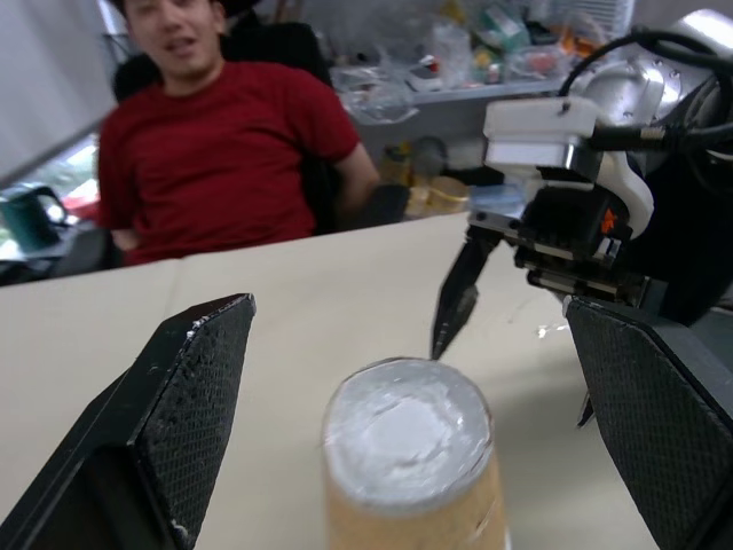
### Depth reading at pixel 172,101? Reply in plain English.
It's roughly 85.6cm from the lens.

### Need depth of pixel 294,112 from the camera. Reply in plain English.
The camera is 89.6cm from pixel 294,112.

### which is nearer, pixel 166,492 or pixel 316,120
Reply in plain English.
Should be pixel 166,492.

### What's the 3D distance pixel 294,112 to pixel 178,182? Reply in plain English.
My estimate is 26.3cm.

### Taking depth into account, what's the distance between pixel 316,120 and pixel 349,136? Reply in plain English.
I'd say 7.9cm.

